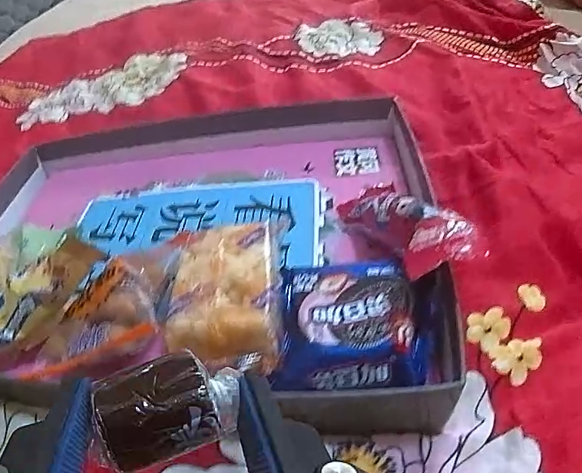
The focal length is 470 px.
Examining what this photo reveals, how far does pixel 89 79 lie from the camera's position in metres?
0.51

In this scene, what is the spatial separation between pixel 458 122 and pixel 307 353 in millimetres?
233

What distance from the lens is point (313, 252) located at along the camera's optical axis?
26.2 cm

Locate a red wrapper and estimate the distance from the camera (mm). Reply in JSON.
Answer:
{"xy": [411, 226], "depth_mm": 200}

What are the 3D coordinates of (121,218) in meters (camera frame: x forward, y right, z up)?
(0.308, -0.115, 0.013)

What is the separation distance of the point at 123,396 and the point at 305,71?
1.221ft

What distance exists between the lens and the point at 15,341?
0.680 ft

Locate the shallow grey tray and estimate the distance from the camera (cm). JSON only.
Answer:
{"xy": [411, 157], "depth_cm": 28.7}

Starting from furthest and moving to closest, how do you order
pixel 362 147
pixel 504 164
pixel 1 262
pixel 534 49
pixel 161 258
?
pixel 534 49
pixel 362 147
pixel 504 164
pixel 1 262
pixel 161 258

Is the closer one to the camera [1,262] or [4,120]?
[1,262]

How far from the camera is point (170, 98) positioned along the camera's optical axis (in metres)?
0.42

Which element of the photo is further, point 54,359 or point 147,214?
point 147,214

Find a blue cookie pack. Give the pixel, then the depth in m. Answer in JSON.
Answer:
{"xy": [357, 333], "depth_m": 0.188}

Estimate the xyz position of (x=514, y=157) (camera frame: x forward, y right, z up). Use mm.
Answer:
(304, 160, 55)

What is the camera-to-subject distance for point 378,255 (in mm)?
255

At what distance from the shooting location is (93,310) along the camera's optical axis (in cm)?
19.2

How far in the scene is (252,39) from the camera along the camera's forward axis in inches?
19.66

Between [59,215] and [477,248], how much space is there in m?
0.29

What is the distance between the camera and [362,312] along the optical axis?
0.20m

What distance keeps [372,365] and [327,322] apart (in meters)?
0.03
